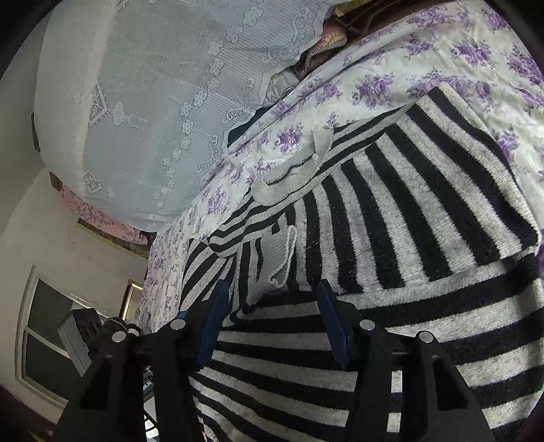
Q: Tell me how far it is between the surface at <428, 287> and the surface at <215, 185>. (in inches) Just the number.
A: 19.5
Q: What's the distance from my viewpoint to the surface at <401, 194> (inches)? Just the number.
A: 5.0
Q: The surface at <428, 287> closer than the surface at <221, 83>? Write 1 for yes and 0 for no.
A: 1
